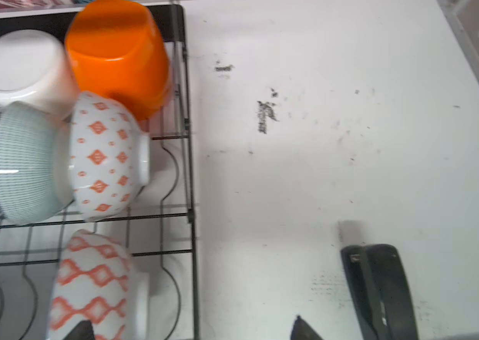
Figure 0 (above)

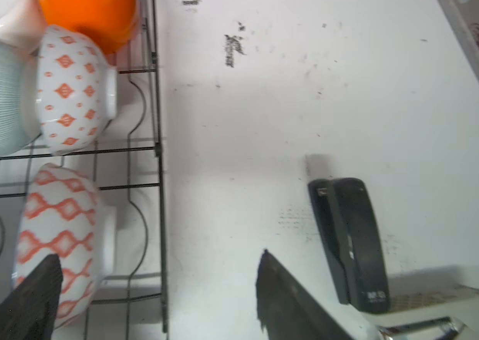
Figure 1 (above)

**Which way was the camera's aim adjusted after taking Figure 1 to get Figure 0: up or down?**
up

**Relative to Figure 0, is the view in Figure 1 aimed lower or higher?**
lower

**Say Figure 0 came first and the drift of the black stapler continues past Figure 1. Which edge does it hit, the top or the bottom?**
the top

